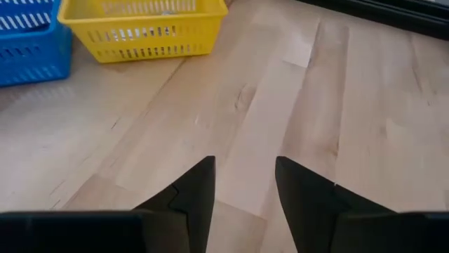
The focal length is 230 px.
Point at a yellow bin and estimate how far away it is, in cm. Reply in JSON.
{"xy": [128, 30], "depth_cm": 21.5}
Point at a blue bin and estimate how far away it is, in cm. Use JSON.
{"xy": [35, 37], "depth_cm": 18.1}
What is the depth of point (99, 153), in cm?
18.8
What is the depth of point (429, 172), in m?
0.205
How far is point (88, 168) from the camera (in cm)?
18.0
